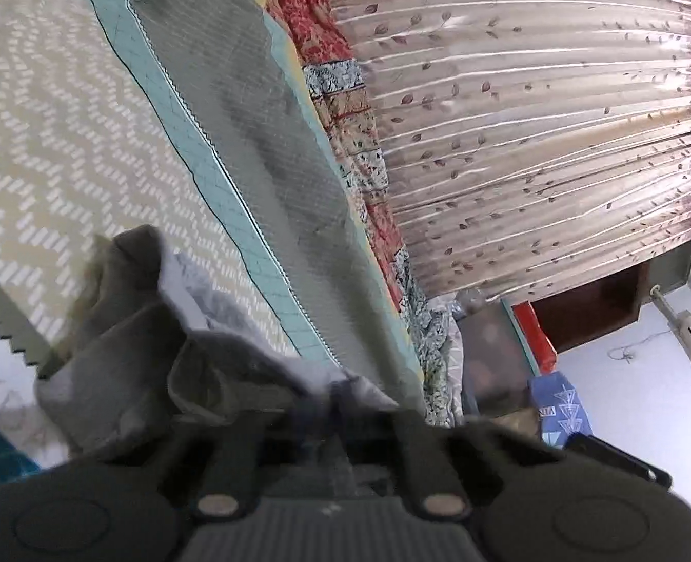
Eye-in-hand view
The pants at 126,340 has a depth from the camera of 175 millimetres.
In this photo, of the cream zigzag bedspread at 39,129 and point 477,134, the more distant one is point 477,134.
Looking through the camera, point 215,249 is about 367 millimetres away.
